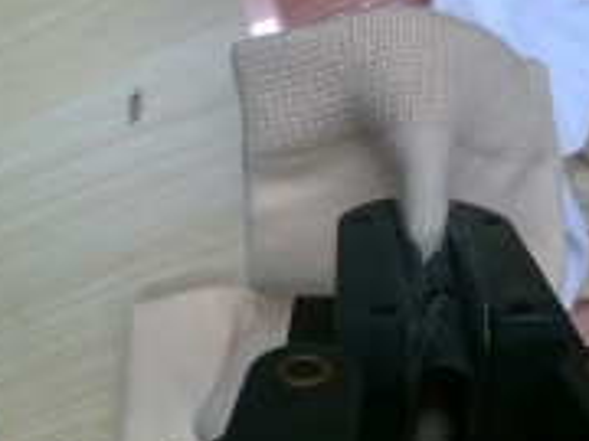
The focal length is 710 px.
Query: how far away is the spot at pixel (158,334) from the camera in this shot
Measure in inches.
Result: about 11.6 in
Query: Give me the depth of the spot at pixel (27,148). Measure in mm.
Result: about 327 mm
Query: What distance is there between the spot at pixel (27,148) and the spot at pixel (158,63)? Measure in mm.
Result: about 69 mm
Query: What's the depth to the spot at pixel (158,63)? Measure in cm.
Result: about 32.5 cm
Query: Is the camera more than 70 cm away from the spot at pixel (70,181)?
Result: no
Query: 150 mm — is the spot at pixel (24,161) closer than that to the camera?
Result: no
